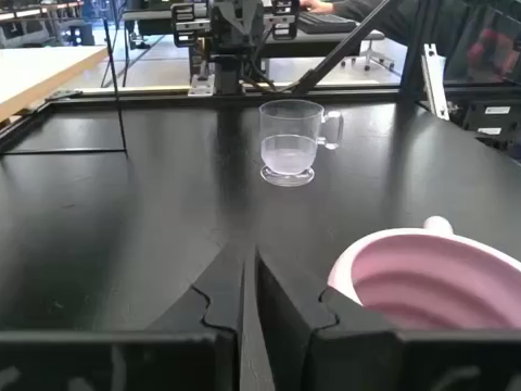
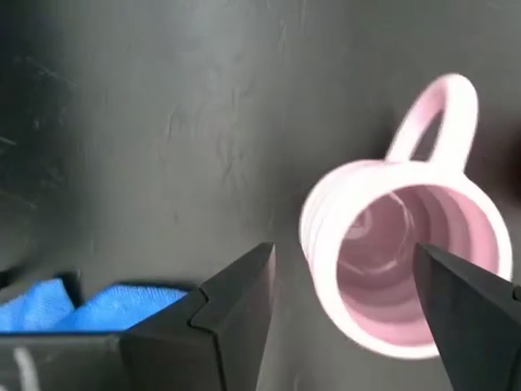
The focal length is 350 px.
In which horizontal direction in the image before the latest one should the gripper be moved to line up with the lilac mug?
Right
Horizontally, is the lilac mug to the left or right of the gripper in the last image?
Right
